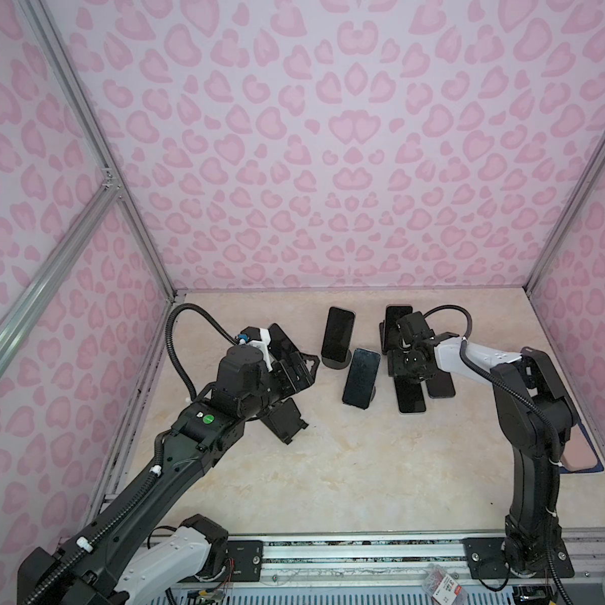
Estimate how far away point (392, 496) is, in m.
0.831
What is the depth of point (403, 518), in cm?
80.7
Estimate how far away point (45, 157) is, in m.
0.744
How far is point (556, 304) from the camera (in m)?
1.154
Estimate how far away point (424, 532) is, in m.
0.800
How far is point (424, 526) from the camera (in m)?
0.799
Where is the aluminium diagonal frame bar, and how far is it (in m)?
(109, 197), 0.883 m
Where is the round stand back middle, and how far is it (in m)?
(334, 363), 1.035 m
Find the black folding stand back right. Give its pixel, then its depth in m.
(383, 349), 1.074 m
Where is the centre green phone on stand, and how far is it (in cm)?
(363, 369), 94.0 cm
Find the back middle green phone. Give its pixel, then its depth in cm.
(339, 323), 96.8 cm
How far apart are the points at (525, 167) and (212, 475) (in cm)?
107.2
